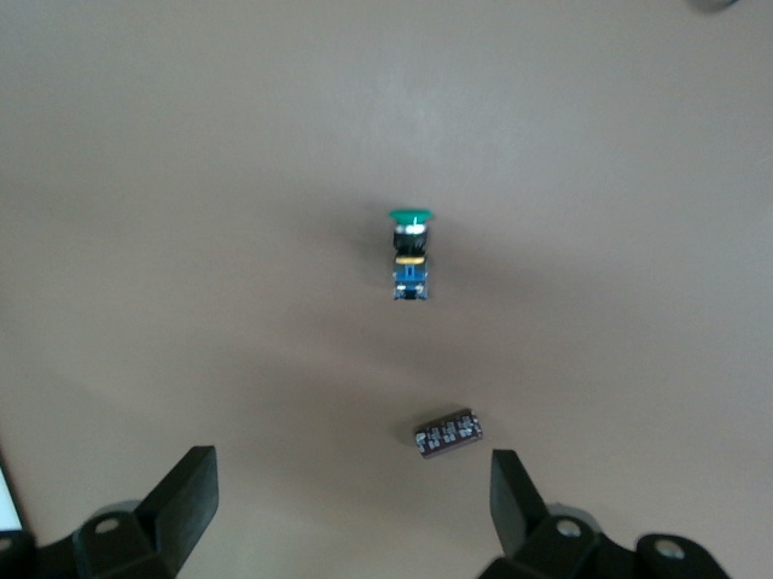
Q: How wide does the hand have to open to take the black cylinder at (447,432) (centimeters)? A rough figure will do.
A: 3cm
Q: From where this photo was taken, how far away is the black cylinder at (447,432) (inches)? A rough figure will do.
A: 18in
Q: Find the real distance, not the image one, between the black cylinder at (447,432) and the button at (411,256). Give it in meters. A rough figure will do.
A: 0.18m
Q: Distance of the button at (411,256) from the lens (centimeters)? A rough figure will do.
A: 41cm
